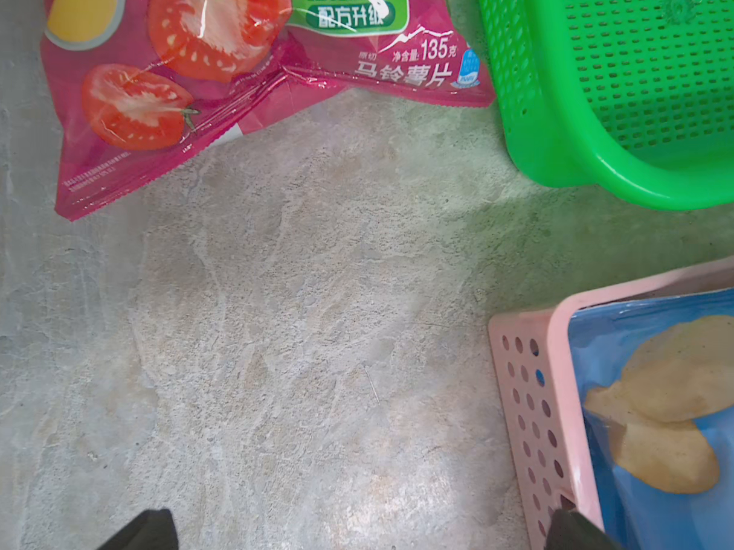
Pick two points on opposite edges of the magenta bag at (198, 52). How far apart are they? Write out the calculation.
Real span ≈ 16.4 cm
Opposite edges: (44, 68), (454, 28)
Span in pixels = √((454 - 44)² + (68 - 28)²) = 412 px
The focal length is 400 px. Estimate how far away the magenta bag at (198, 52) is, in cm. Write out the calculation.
Distance from the camera = focal length · real span / span in pixels = 400 · 16.4 / 412 = 15.9 cm
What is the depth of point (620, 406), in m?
0.176
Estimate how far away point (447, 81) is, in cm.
19.0
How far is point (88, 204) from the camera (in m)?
0.182
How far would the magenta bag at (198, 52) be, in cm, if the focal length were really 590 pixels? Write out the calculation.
Distance from the camera = focal length · real span / span in pixels = 590 · 16.4 / 412 = 23.5 cm
